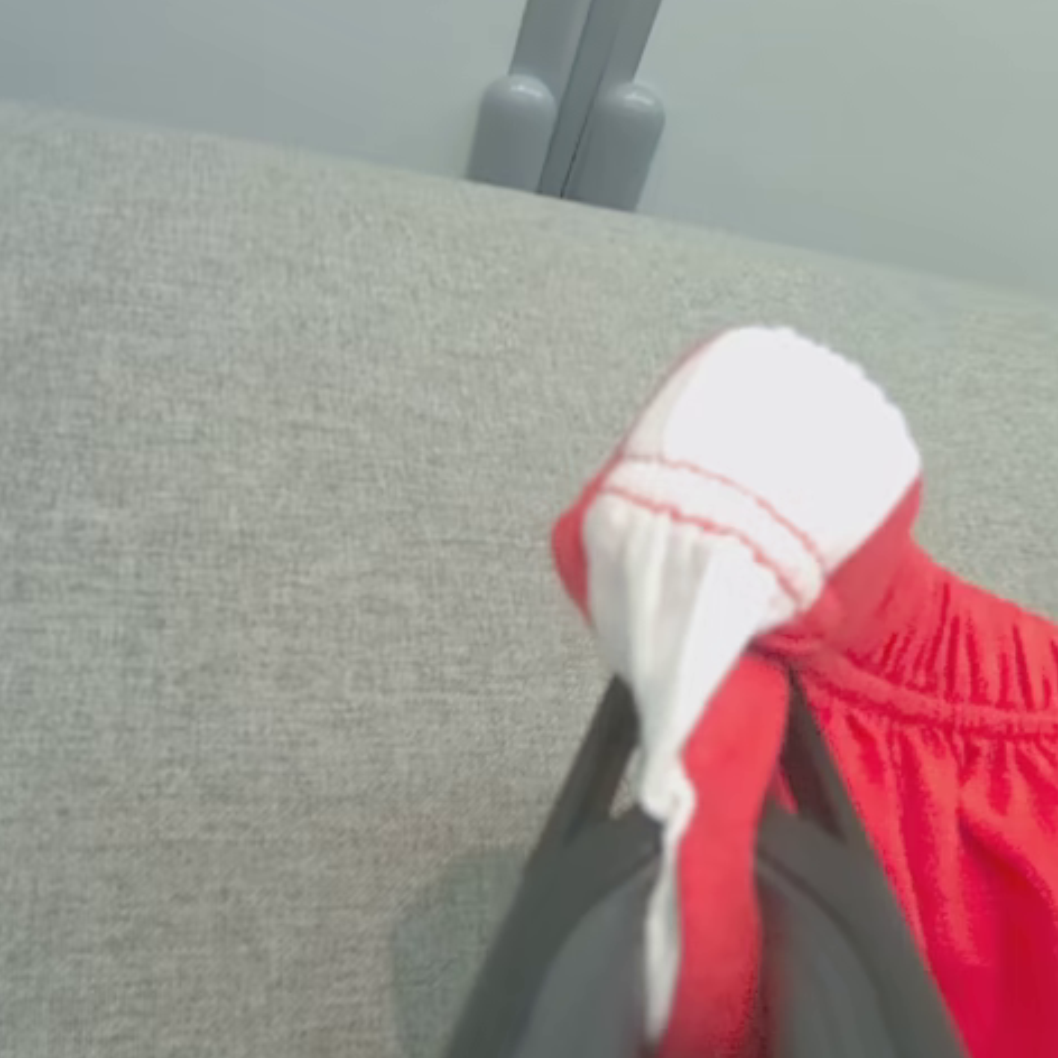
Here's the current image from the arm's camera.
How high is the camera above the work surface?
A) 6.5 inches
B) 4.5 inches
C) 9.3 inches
A
